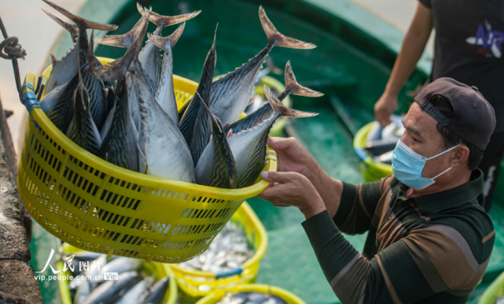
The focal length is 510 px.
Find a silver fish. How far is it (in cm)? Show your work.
Position in the image: (197, 112)
Endpoints: (195, 165), (215, 28)
Apparent size = √((215 − 195)² + (165 − 28)²) = 138 px
Actual size ≈ 29.6 cm
Distance from the camera = focal length × actual size / apparent size = 510 × 29.6 / 138 = 109.4 cm
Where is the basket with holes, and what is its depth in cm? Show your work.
Position in the image: (118, 196)
Endpoints: (20, 166), (223, 226)
Apparent size = √((223 − 20)² + (226 − 166)²) = 212 px
Actual size ≈ 40.1 cm
Distance from the camera = focal length × actual size / apparent size = 510 × 40.1 / 212 = 96.5 cm
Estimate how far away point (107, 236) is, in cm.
99.1
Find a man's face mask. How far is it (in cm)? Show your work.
Position in the image: (412, 166)
Endpoints: (392, 156), (435, 178)
Apparent size = √((435 − 392)² + (178 − 156)²) = 48 px
Actual size ≈ 11.5 cm
Distance from the camera = focal length × actual size / apparent size = 510 × 11.5 / 48 = 122.2 cm
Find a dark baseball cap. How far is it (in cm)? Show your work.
Position in the image: (464, 111)
Endpoints: (427, 85), (491, 134)
Apparent size = √((491 − 427)² + (134 − 85)²) = 81 px
Actual size ≈ 17.7 cm
Distance from the camera = focal length × actual size / apparent size = 510 × 17.7 / 81 = 111.4 cm
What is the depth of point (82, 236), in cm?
99.2
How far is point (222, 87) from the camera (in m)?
1.17
